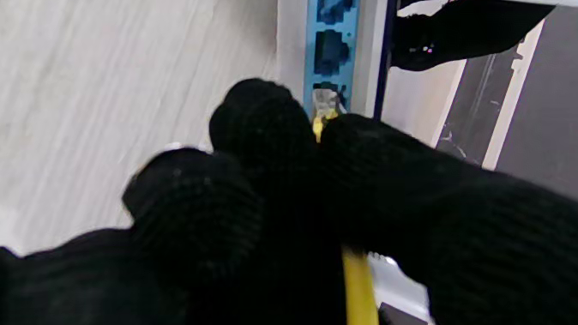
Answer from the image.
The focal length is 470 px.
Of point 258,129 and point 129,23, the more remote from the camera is point 129,23.
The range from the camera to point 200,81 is 184 mm.
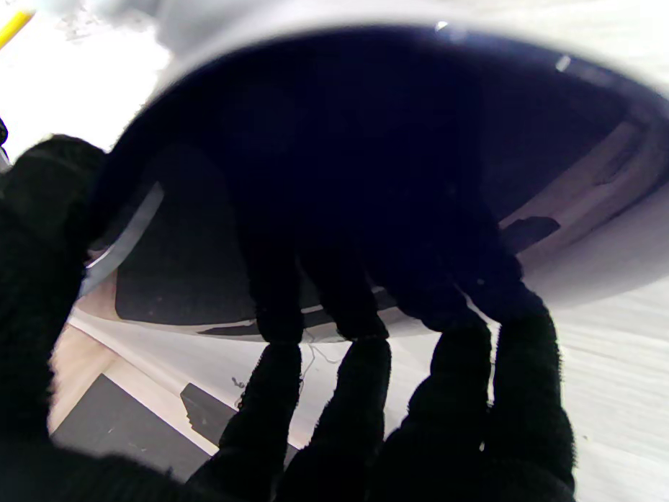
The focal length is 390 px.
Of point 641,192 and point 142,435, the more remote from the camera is point 142,435.
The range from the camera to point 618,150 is 93 mm.
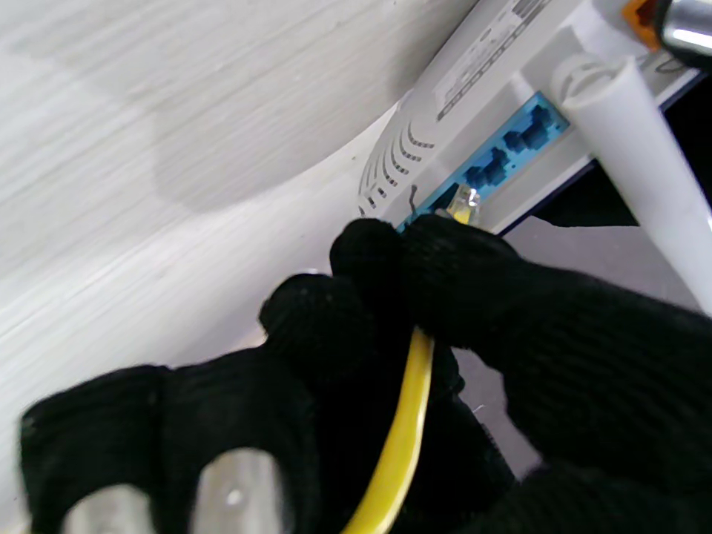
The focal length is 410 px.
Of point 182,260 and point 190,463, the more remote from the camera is point 182,260.
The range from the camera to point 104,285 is 174 mm.
